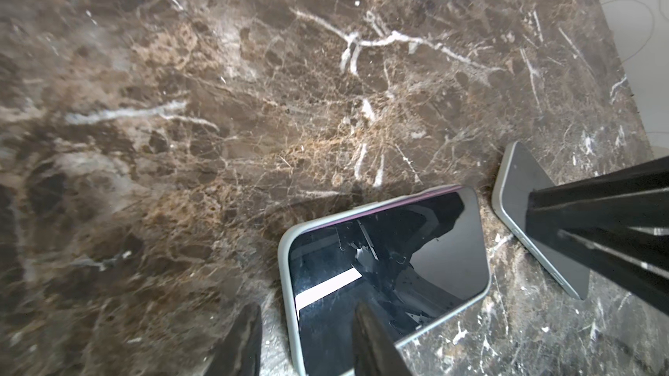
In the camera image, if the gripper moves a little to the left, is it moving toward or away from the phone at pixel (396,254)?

away from

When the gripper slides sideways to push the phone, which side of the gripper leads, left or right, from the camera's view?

right

